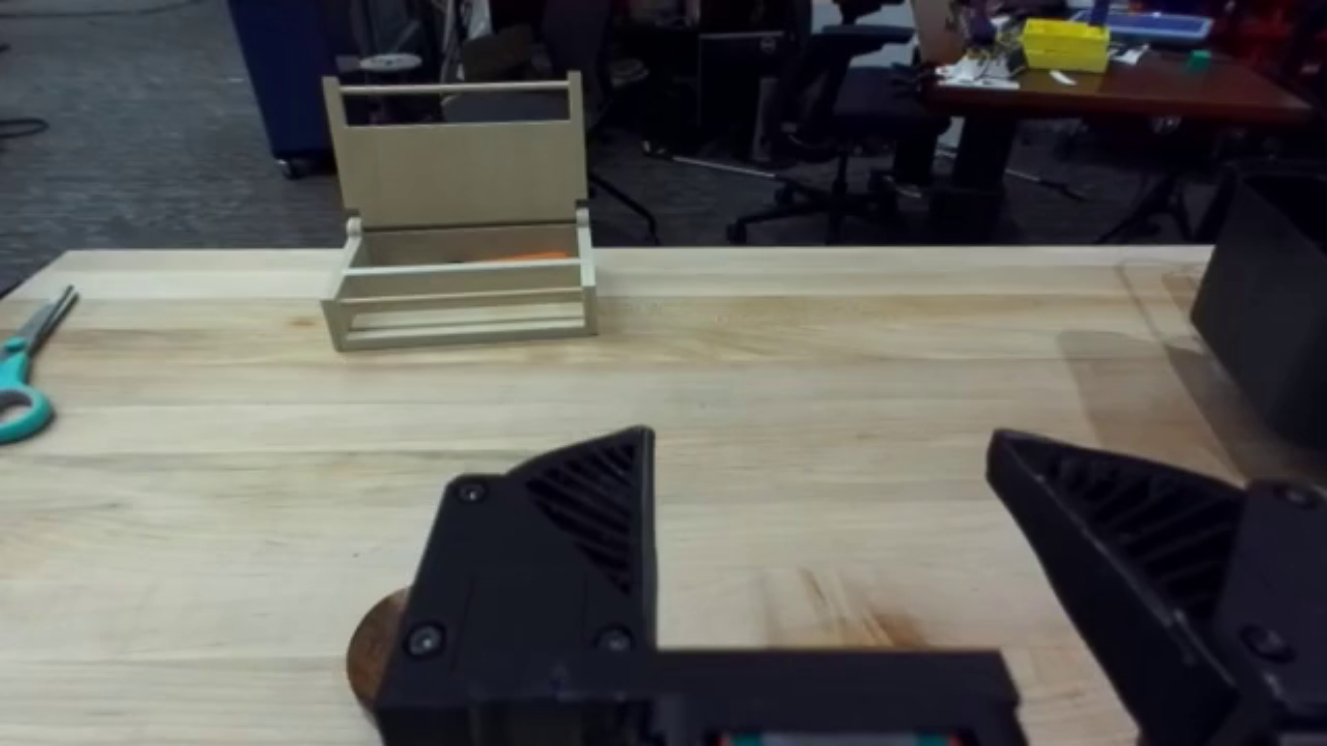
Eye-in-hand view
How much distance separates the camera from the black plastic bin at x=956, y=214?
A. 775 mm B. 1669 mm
B
